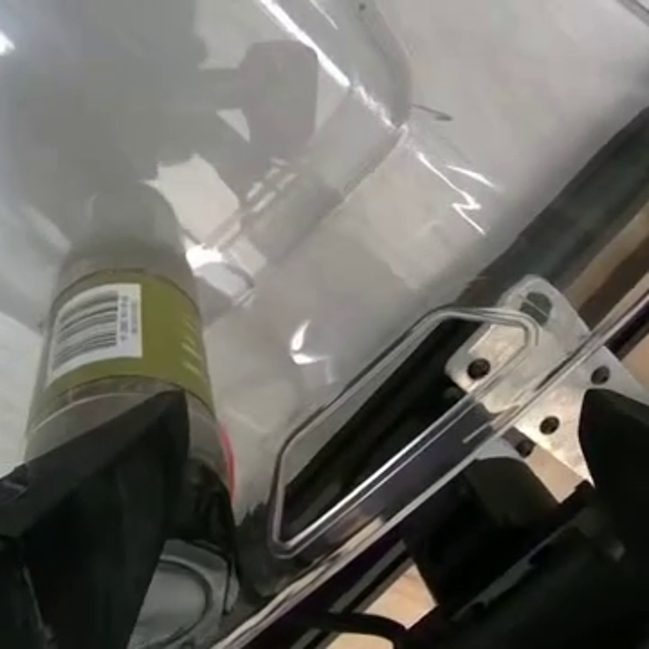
**What's the offset between my fingertips and the olive-labelled jar seen at x=116, y=354, per axis of my own frame?**
0.064 metres left; 0.001 metres up; 0.029 metres forward.

